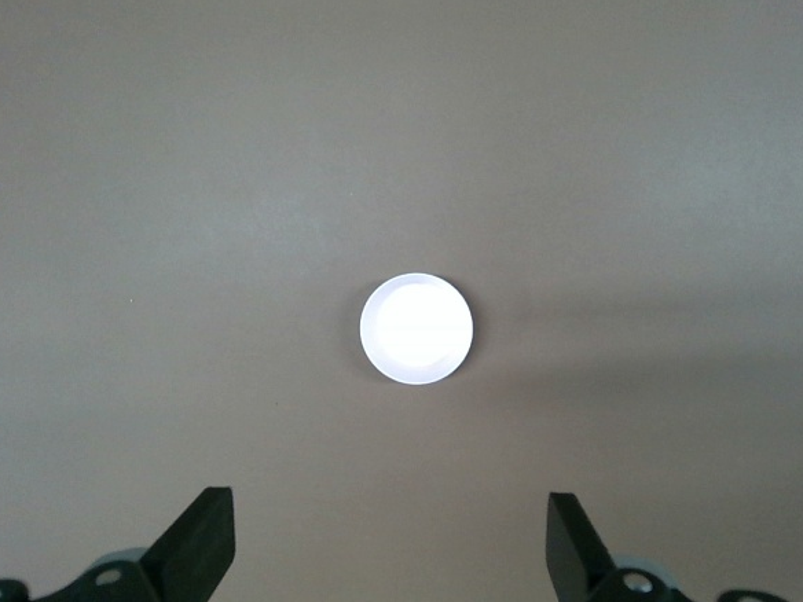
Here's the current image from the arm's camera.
Query: Identify whether the end effector should move up or down in the wrist image to point at the white bowl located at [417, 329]. Return JSON.
Result: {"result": "up"}
Query: Along the gripper's axis, how far is the white bowl ahead of the jaws? (Unit: inches) Return JSON.
Result: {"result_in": 17.4}
